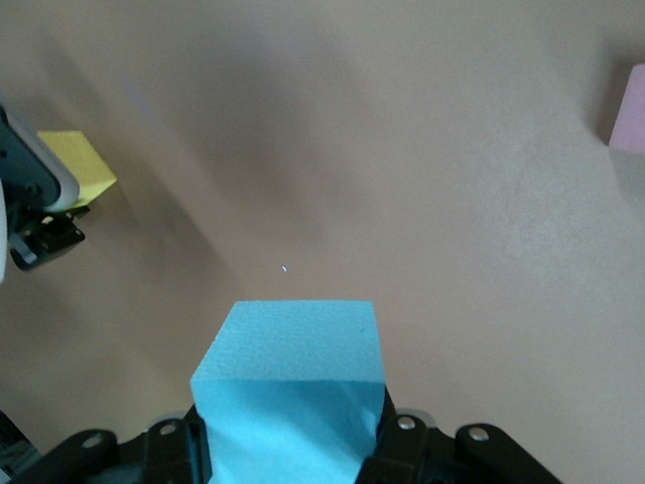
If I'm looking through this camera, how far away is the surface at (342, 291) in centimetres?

39.2 centimetres

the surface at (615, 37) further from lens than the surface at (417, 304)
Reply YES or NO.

NO

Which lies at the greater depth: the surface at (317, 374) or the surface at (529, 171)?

the surface at (529, 171)

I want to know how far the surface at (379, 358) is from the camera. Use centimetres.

13.0 centimetres

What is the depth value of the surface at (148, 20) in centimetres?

34.9 centimetres

